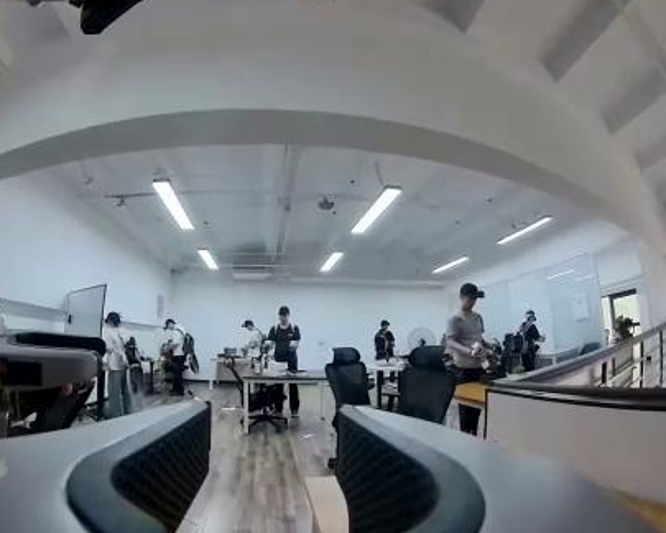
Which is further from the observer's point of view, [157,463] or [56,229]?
[56,229]

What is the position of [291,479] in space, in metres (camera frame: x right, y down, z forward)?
(-0.262, 1.862, 1.718)

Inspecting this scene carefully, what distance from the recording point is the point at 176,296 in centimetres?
517.2

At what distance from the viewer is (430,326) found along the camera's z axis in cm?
657.5

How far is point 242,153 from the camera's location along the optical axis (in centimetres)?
289.7

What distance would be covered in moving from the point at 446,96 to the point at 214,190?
10.738ft

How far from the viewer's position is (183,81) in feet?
2.901

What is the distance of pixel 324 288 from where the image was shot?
6.087 metres

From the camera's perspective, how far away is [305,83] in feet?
3.409

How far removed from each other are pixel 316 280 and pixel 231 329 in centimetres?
238.9

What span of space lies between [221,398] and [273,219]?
12.065 ft

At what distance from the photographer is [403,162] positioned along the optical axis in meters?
3.727

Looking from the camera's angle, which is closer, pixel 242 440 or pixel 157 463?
pixel 157 463

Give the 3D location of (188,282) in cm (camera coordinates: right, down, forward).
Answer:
(-350.3, 34.3, 535.1)

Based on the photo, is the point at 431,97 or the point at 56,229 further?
the point at 56,229

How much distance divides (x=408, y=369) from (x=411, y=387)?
0.156m

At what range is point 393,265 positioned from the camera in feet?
21.970

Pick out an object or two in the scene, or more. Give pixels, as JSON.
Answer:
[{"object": "box", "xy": [328, 523]}]
